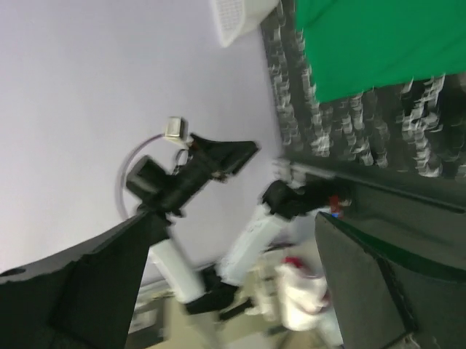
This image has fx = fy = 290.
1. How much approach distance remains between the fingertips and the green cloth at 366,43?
35.4 centimeters
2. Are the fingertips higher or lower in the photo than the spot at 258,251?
Higher
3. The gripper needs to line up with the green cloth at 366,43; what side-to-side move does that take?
Right: 20.4 centimeters
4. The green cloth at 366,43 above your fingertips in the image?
Yes
